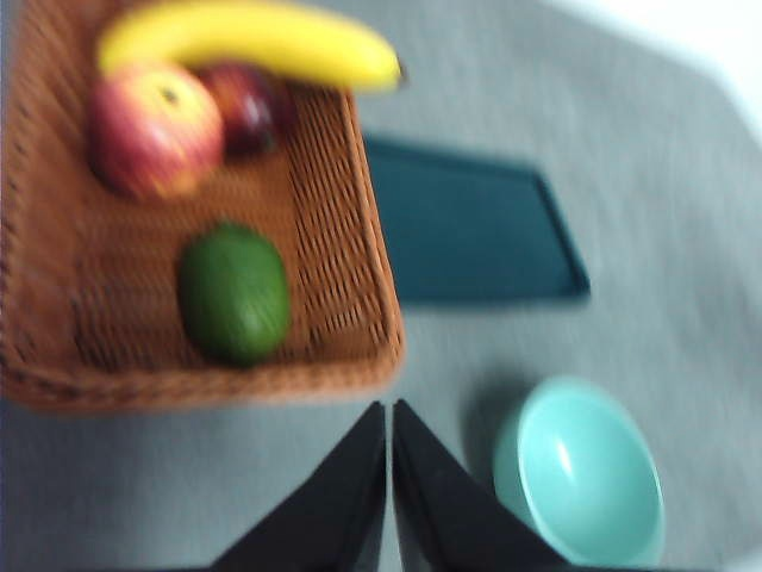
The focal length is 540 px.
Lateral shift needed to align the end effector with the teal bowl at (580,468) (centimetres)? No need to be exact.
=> Right: 14 cm.
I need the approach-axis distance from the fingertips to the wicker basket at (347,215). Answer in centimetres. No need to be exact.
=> 24 cm.
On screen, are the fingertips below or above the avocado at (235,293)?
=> Below.
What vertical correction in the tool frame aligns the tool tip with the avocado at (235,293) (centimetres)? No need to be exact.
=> Down: 3 cm.
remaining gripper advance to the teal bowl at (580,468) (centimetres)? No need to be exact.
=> 22 cm.
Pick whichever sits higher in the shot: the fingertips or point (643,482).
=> The fingertips.
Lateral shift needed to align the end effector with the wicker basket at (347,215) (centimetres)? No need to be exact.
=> Left: 3 cm.
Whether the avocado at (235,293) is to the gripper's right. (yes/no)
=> No.
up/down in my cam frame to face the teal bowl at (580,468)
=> Down.
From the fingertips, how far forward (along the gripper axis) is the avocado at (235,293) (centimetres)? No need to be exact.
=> 15 cm.
